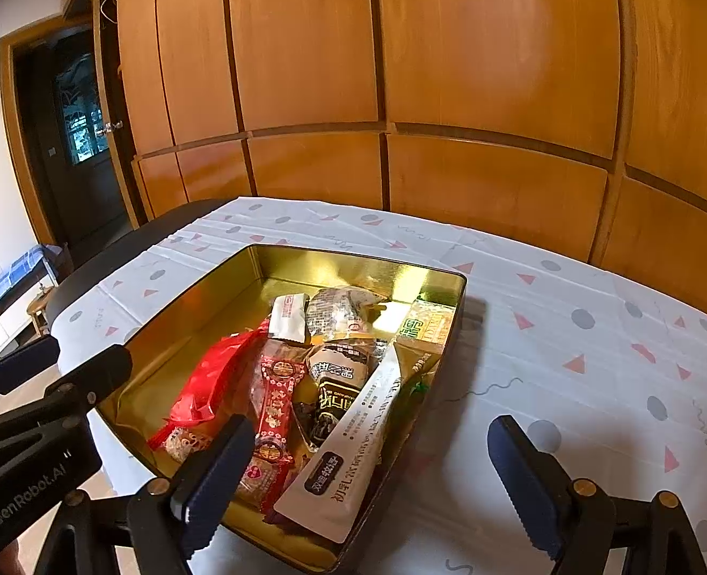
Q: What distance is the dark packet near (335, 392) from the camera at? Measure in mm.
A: 228 millimetres
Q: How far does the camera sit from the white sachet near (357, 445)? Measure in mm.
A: 182 millimetres
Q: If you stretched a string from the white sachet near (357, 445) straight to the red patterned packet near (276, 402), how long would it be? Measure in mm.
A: 78 millimetres
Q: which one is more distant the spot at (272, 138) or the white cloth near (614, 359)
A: The spot at (272, 138)
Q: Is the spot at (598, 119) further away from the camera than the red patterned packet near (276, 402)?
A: Yep
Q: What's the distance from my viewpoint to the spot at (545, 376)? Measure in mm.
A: 253 millimetres
